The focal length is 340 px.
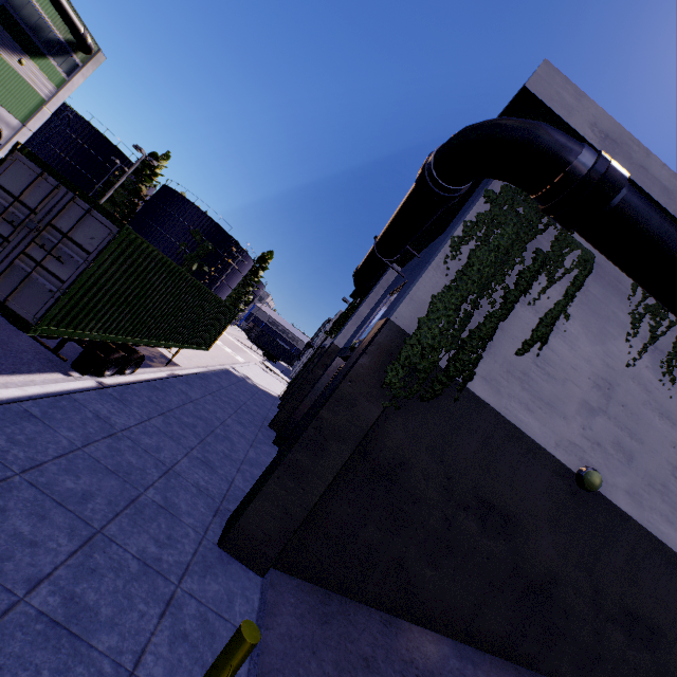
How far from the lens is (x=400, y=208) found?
9828 millimetres

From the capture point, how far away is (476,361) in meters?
6.91

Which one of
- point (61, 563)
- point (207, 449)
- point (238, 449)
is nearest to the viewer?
point (61, 563)

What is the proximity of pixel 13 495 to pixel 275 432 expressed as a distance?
11.9 m

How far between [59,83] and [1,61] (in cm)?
477

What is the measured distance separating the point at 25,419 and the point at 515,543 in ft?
29.8

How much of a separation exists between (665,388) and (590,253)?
3.43 metres

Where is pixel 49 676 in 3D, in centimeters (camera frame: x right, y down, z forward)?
(-240, 280, 281)

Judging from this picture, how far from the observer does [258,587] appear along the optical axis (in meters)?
5.51

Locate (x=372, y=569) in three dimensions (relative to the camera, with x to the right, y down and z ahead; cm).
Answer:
(66, 443, 649)

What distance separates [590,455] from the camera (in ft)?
23.5

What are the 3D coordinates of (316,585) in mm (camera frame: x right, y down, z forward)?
(-407, 4638, 6355)

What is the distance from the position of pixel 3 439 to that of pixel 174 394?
6301mm

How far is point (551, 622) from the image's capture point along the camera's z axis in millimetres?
6855

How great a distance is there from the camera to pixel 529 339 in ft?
23.4

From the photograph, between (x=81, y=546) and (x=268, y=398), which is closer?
(x=81, y=546)

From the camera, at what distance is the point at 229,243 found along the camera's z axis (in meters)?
52.7

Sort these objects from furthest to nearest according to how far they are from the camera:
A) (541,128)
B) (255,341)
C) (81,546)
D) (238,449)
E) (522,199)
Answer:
(255,341) → (238,449) → (522,199) → (541,128) → (81,546)

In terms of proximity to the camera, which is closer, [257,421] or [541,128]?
[541,128]

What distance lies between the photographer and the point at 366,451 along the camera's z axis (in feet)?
21.7

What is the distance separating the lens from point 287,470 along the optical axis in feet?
19.4

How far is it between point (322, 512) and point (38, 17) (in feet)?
138

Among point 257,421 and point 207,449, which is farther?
point 257,421
